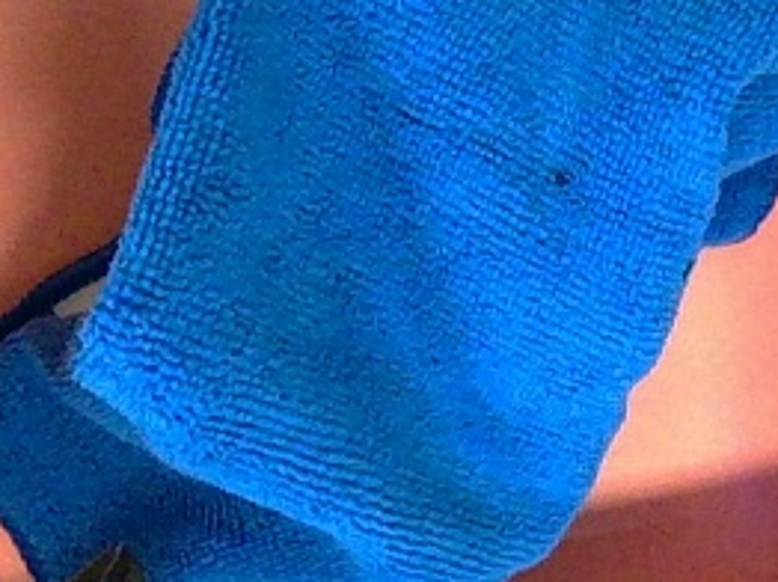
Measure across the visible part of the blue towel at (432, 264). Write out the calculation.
True span ≈ 9.8 cm
Edges: (165, 76), (626, 401)
Span in the image = sqrt((626 - 165)^2 + (401 - 76)^2) = 564 px
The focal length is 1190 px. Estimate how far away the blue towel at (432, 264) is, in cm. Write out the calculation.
Distance from the camera = focal length * true span / span in the image = 1190 * 9.8 / 564 = 20.7 cm
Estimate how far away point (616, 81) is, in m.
0.207
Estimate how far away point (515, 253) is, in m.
0.207
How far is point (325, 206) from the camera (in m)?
0.199
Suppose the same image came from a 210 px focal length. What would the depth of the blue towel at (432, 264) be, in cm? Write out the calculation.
Distance from the camera = focal length * true span / span in the image = 210 * 9.8 / 564 = 3.6 cm
